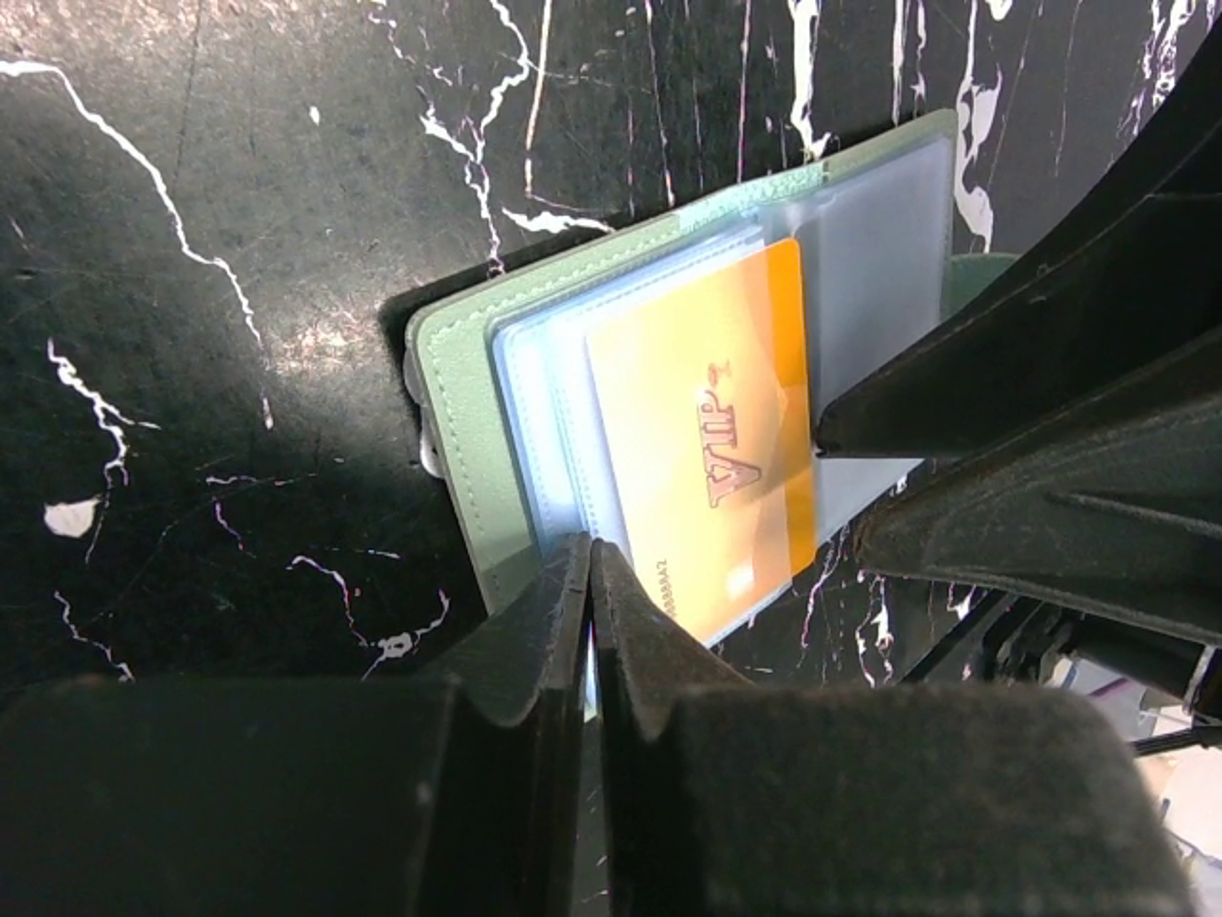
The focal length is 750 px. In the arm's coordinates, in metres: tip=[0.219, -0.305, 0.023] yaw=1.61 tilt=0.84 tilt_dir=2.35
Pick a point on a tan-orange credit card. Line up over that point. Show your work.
Tan-orange credit card: pixel (701, 367)
Where the gripper would land: (560, 540)
Offset right in the image ≈ 0.026 m
Offset up in the image ≈ 0.035 m
Image right, in the arm's axes = (cos(yaw), sin(yaw)) = (cos(1.61), sin(1.61)) = (-0.039, 0.999)
Image up, in the arm's axes = (-sin(yaw), cos(yaw)) = (-0.999, -0.039)
Move = offset right × image right + offset up × image up = 0.026 × (-0.039, 0.999) + 0.035 × (-0.999, -0.039) = (-0.036, 0.025) m
New position = tip + move = (0.219, -0.305) + (-0.036, 0.025) = (0.183, -0.280) m
Length of the move = √((-0.036)² + 0.025²) = 0.044 m
Lined up to begin with (within 0.02 m)? 0.044 ≥ 0.02, so no
